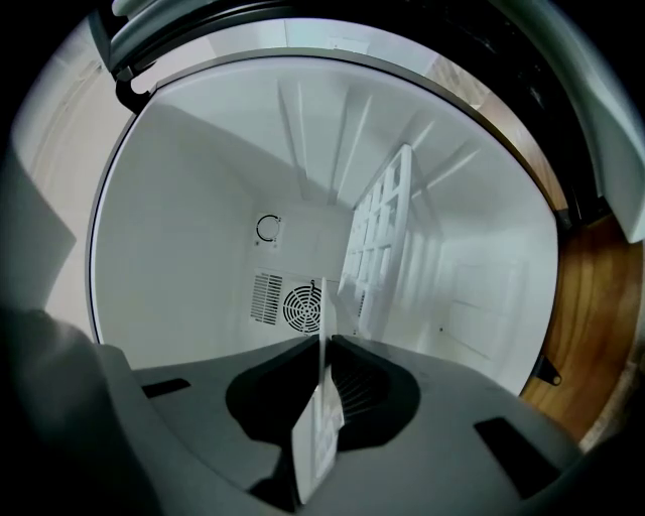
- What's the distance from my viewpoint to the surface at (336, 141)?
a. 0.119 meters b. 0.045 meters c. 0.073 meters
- a
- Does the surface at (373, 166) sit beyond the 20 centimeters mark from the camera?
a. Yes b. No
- b
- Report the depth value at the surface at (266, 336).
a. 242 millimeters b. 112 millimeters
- a
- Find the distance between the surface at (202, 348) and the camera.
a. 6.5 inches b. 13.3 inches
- a
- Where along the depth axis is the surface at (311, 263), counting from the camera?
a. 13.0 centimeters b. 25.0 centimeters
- b
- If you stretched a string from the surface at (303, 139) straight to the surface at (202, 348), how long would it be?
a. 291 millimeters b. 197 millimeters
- a
